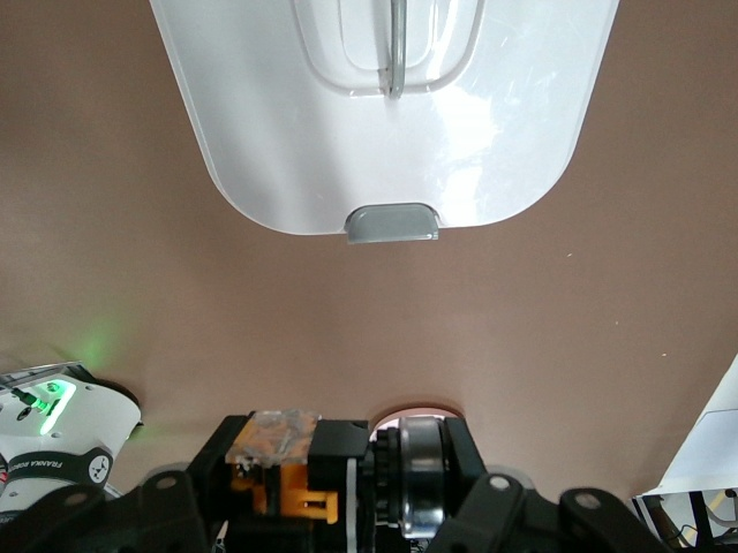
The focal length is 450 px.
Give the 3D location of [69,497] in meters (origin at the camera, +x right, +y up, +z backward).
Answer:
(-0.069, -0.049, -0.101)

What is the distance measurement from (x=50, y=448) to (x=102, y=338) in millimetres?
180

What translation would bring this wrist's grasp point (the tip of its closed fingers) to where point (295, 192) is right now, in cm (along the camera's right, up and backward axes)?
(-4.0, 12.0, -12.8)

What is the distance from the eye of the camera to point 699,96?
0.411 metres

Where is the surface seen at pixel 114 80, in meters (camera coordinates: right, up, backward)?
(-0.225, 0.176, -0.386)

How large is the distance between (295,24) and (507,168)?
151 mm

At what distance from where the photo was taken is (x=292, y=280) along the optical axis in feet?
1.808

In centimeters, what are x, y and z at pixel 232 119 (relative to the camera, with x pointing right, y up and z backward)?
(-8.1, 9.4, -25.8)

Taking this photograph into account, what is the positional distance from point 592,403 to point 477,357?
0.261 m

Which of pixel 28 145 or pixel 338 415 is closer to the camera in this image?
pixel 28 145

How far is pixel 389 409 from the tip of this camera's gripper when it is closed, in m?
0.612

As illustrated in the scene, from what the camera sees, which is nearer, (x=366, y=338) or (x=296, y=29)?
(x=296, y=29)

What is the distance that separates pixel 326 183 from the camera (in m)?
0.289

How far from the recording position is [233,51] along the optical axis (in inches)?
9.20

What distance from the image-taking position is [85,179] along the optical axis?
1.472 ft

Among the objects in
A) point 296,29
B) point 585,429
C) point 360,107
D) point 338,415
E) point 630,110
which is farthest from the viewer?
point 585,429

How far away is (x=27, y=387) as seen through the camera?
658 millimetres

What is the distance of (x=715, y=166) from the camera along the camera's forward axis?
0.461 meters

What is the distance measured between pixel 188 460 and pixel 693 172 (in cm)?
92.4

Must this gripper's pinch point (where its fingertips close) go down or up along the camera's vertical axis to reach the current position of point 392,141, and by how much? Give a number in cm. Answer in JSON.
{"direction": "up", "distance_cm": 14.7}

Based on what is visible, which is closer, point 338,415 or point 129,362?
point 129,362

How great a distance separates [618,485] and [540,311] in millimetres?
671

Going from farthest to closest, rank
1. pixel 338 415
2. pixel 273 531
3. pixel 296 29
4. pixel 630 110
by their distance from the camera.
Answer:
1. pixel 338 415
2. pixel 630 110
3. pixel 296 29
4. pixel 273 531

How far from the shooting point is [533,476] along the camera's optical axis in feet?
3.139

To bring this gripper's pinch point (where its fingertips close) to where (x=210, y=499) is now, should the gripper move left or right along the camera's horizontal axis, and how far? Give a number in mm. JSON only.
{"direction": "left", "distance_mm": 34}

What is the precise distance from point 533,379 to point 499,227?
1.048ft

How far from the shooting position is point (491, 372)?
69.5cm
